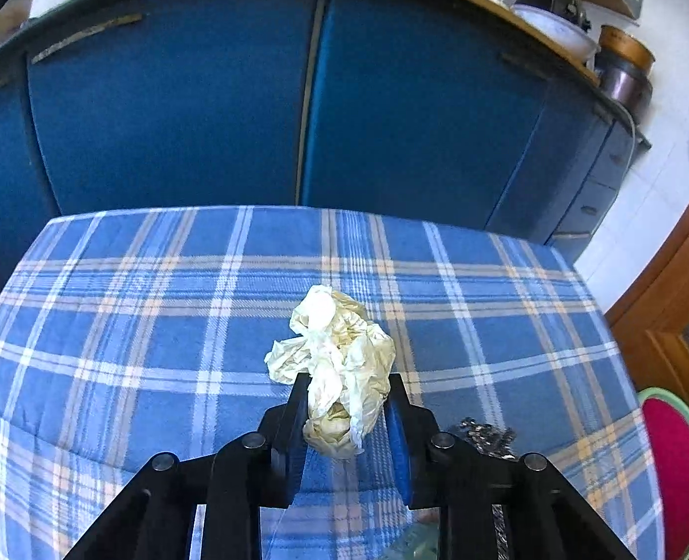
Operator: How far into the scene is the surface at 353,373, counting from the camera? Use meters.
Robot: 0.100 meters
Operator: From this vantage point, how far off is the surface at 409,367? Use meters.
Robot: 0.160 meters
Operator: Would you say the surface at 584,175 lies more than 0.4 meters from where the camera is?
Robot: yes
Operator: farther from camera: the surface at 257,342 than the surface at 417,493?
Robot: yes
Operator: Camera distance of the surface at 559,384? Use meters.
Robot: 0.160 meters
